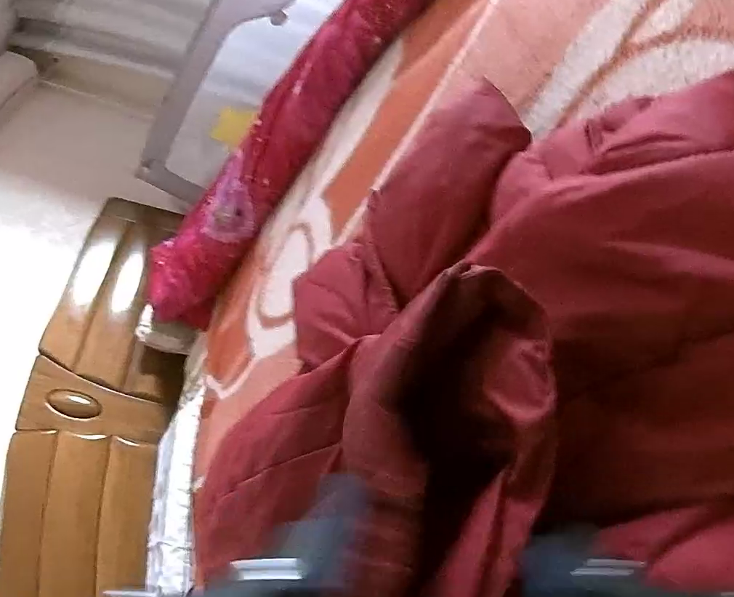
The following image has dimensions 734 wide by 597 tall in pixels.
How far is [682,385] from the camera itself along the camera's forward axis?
0.089 m

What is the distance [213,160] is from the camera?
1603mm

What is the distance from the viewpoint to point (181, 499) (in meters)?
0.784

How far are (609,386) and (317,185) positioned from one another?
0.638 m

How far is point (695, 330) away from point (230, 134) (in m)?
1.648

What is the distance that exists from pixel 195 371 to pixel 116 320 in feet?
1.476

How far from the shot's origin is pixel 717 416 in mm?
79

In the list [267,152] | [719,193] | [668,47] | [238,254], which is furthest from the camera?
[238,254]

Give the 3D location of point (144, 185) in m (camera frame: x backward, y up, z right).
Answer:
(-1.734, 0.512, -0.967)

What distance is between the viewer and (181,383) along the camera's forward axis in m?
1.315

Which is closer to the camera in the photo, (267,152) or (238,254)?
(267,152)

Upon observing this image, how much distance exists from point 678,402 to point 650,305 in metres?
0.026

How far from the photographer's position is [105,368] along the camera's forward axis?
1.236 meters

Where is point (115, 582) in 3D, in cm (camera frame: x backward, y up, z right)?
(-88.6, -70.8, -71.7)

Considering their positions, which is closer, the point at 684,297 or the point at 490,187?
the point at 684,297

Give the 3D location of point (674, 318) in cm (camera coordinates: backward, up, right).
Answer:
(-9.0, -0.2, 7.4)

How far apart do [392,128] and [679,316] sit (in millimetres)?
460

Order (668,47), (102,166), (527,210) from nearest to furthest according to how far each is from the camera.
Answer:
(527,210) < (668,47) < (102,166)

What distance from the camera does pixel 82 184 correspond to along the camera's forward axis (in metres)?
1.603

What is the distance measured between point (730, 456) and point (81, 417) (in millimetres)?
1435

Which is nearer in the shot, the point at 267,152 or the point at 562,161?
the point at 562,161

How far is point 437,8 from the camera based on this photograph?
22.23 inches

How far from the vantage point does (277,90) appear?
0.897 metres
